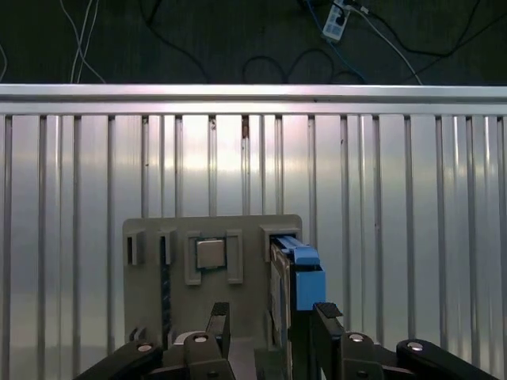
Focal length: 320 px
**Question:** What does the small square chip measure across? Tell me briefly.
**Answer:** Probably around 30mm.

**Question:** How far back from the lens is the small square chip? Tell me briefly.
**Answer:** The camera is 353mm from the small square chip.

